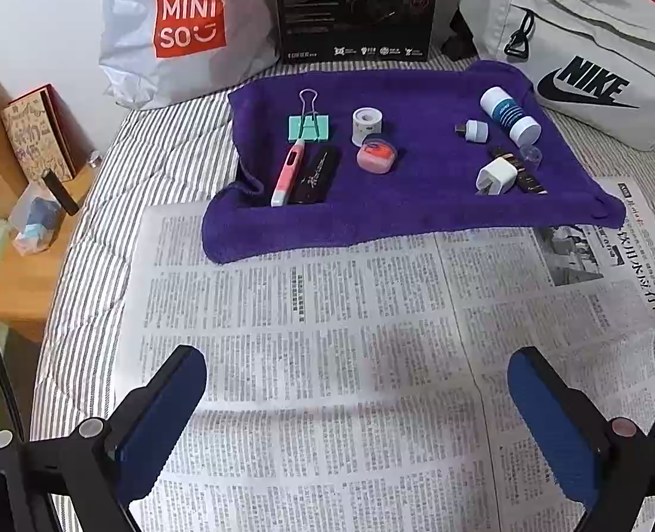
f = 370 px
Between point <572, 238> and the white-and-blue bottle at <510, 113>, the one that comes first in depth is point <572, 238>.
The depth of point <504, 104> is thirty-four centimetres.
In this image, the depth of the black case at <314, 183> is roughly thirty-two centimetres.
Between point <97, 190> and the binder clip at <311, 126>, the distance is twenty-six centimetres.
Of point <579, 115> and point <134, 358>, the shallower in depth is point <134, 358>.
